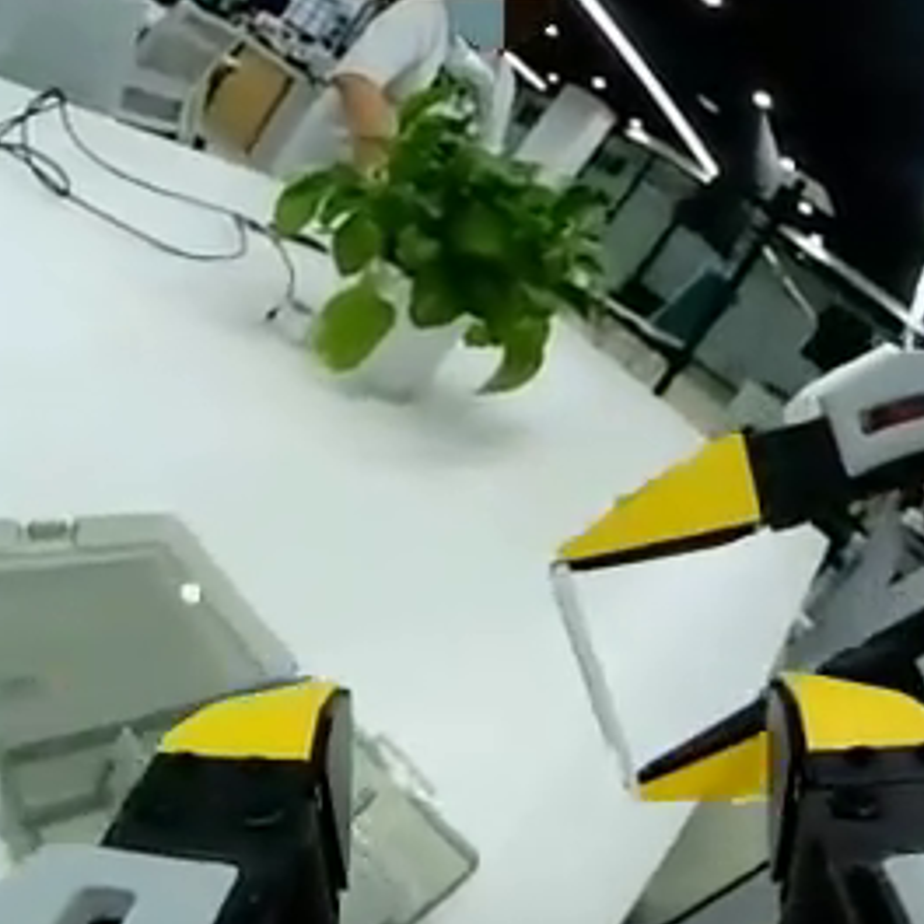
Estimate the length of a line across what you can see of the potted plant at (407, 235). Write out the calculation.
Actual size ≈ 28.6 cm
Edge pixels: (325, 168), (545, 347)
Size in pixels = sqrt((545 - 325)^2 + (347 - 168)^2) = 284 px
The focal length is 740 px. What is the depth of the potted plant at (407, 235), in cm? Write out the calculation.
Distance = focal length * actual size / size in pixels = 740 * 28.6 / 284 = 74.5 cm
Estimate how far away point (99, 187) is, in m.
0.722
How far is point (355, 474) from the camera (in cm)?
58.5
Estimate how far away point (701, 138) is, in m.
5.457
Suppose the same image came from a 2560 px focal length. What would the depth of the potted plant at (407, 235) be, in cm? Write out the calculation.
Distance = focal length * actual size / size in pixels = 2560 * 28.6 / 284 = 257.8 cm
